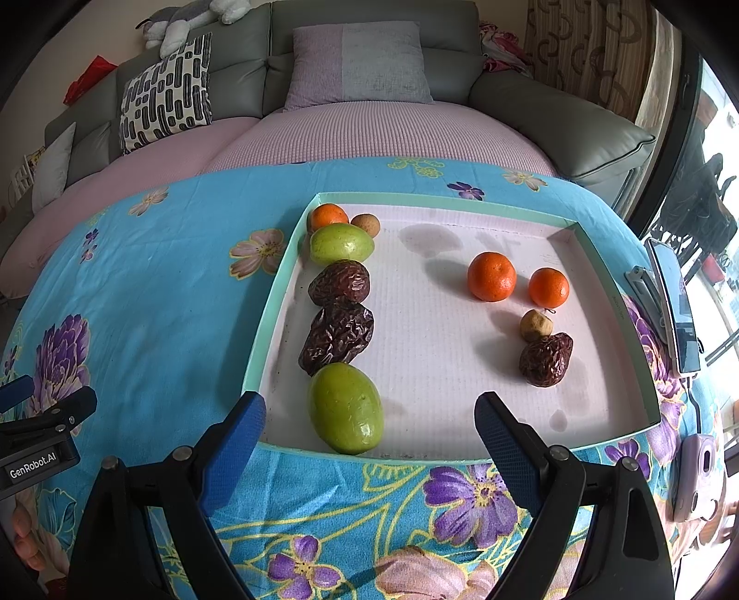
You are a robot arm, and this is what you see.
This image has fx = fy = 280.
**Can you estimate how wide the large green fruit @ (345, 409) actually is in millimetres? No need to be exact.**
37 mm

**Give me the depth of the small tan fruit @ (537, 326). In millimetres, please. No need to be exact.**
176 mm

